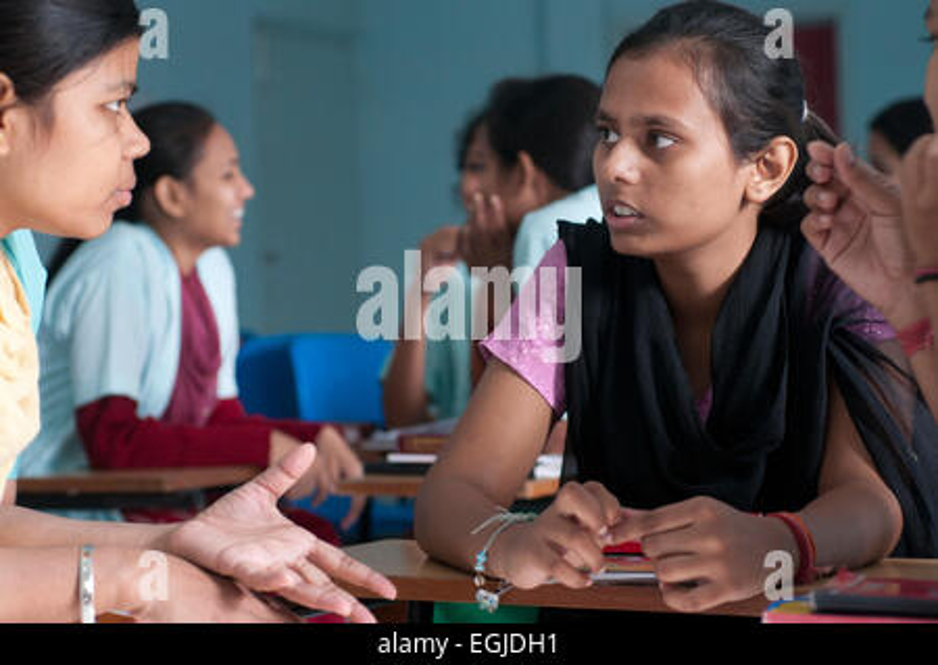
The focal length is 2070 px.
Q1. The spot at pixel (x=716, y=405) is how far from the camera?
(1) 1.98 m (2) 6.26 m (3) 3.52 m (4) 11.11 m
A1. 1

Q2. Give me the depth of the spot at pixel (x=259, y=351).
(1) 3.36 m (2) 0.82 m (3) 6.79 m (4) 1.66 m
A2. 1

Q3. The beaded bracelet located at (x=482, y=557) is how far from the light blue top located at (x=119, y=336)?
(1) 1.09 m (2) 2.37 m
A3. 1

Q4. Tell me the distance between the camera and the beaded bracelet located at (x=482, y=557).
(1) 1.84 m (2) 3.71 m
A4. 1

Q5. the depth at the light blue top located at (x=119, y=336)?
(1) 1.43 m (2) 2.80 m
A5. 2

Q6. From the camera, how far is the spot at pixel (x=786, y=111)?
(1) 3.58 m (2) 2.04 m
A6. 2

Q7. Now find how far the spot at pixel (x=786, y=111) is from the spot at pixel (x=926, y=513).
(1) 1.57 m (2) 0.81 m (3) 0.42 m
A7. 3

